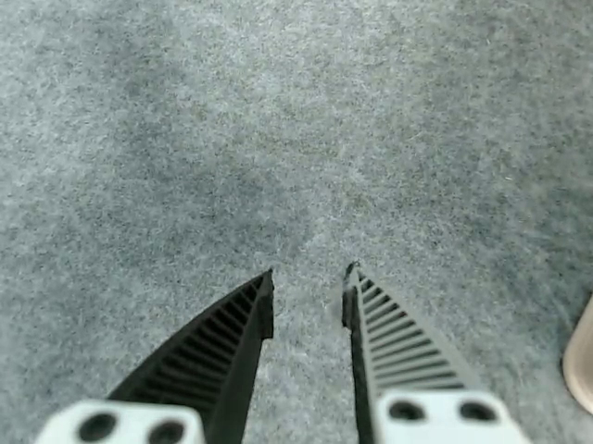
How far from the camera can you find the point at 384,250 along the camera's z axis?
178 mm

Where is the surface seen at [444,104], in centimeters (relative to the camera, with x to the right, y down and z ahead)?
(6.8, -5.4, 19.2)

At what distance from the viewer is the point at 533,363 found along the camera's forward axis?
0.165m

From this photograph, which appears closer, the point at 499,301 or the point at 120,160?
the point at 499,301

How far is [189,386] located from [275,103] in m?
0.143

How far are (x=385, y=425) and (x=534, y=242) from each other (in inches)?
5.43

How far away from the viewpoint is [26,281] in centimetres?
18.1

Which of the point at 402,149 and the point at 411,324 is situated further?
the point at 402,149

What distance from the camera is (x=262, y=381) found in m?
0.167

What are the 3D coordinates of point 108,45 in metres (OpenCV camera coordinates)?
(-0.092, -0.087, 0.206)

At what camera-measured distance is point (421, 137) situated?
0.189 meters

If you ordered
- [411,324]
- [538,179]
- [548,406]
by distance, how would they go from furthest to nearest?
[538,179] > [548,406] > [411,324]

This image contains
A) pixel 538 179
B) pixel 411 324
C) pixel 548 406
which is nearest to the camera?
pixel 411 324

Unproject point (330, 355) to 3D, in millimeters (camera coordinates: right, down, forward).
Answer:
(14, 54, 169)

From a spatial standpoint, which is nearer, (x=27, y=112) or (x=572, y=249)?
(x=572, y=249)

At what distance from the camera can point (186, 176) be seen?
7.46 inches

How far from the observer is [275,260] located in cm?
17.9

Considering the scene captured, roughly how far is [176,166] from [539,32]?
0.182 metres

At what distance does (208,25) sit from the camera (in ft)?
0.679

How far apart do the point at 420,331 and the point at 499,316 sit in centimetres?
9.4

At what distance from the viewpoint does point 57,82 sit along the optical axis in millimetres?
202

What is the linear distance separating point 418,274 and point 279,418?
0.080 m

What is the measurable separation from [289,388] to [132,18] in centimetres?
19.0
